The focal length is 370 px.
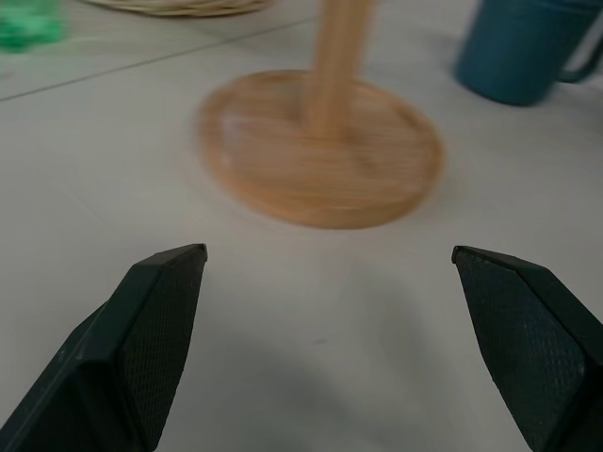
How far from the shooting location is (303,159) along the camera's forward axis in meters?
0.184

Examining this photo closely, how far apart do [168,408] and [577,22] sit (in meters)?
0.297

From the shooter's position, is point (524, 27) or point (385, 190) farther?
point (524, 27)

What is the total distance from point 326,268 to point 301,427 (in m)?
0.062

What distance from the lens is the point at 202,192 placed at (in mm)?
176

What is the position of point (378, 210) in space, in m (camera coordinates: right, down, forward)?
(0.035, -0.008, 0.169)

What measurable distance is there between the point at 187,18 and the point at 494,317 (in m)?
0.326

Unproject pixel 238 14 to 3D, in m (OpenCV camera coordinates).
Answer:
(-0.055, -0.187, 0.325)

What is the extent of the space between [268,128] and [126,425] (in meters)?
0.161

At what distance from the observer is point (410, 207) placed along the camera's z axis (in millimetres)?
179

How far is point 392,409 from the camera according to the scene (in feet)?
0.360

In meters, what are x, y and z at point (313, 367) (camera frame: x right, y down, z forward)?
(0.004, 0.045, 0.118)

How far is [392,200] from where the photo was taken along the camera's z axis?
0.171 meters

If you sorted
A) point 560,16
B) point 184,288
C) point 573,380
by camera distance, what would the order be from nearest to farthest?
point 573,380 → point 184,288 → point 560,16

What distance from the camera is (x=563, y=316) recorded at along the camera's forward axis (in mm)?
64

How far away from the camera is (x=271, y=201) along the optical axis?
0.547 ft

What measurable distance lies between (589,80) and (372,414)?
35.2 cm

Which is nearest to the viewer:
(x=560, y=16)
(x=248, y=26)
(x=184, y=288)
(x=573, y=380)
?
(x=573, y=380)

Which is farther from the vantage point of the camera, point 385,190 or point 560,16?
point 560,16

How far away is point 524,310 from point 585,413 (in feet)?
0.062

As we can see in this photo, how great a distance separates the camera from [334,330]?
128 millimetres

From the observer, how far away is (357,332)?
0.418ft

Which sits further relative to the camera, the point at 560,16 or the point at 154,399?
the point at 560,16
